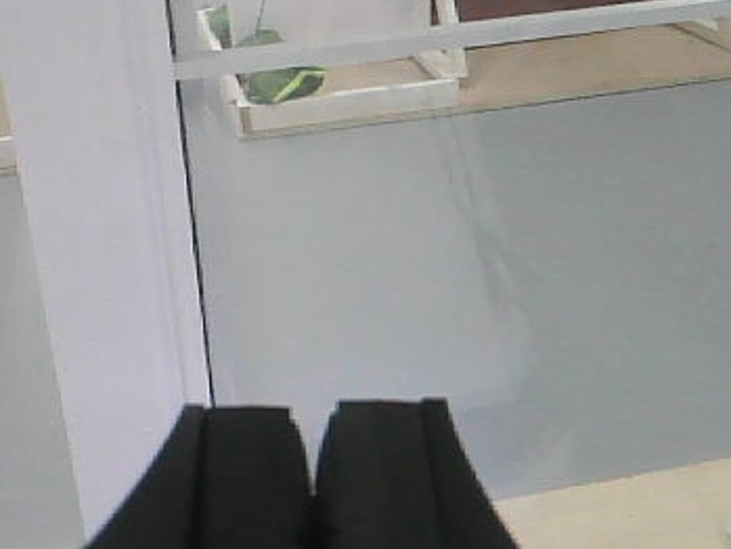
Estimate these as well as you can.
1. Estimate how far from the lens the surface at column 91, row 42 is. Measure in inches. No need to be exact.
18 inches.
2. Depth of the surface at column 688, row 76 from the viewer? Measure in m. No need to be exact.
0.56 meters.
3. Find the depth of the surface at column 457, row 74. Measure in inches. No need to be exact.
21 inches.
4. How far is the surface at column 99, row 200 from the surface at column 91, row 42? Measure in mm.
77 millimeters.
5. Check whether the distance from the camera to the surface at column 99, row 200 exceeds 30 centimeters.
Yep.
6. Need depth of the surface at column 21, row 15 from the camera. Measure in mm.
448 millimeters.
